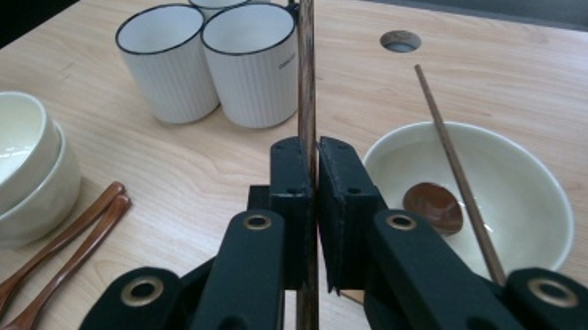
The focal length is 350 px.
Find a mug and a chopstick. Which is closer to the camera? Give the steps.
Mug: pixel (165, 23), depth ≈ 36.5 cm
Chopstick: pixel (489, 252), depth ≈ 23.5 cm
Depths: 23.5 < 36.5
Closer: chopstick
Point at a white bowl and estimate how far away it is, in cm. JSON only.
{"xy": [31, 220], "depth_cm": 26.5}
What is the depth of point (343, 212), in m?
0.07
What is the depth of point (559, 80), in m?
0.36
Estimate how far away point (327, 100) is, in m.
0.38
